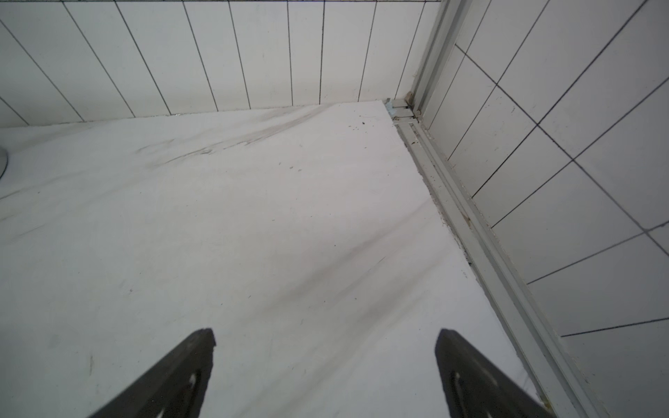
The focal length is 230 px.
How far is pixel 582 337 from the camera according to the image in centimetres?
24.3

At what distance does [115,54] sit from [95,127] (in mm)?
113

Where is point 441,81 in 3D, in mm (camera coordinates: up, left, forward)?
(210, -206, 411)

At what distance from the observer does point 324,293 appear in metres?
0.246

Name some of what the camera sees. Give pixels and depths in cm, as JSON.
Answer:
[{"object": "metal rail", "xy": [470, 224], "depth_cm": 31.0}]

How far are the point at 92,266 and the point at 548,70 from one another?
0.540 meters

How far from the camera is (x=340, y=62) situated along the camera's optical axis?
0.394 m

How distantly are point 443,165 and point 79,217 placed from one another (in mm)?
493

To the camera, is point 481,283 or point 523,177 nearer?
point 481,283

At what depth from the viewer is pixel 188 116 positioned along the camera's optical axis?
39.5 cm

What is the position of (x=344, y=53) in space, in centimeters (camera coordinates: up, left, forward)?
(23.9, -3.2, 38.6)

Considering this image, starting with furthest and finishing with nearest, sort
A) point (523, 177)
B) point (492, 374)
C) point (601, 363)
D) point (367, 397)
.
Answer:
point (523, 177)
point (601, 363)
point (367, 397)
point (492, 374)

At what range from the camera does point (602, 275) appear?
23.5cm

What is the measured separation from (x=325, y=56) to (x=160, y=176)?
0.304 metres

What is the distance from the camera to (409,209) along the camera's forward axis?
315mm

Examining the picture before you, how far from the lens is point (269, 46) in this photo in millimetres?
357

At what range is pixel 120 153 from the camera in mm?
338

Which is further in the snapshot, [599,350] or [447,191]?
[447,191]
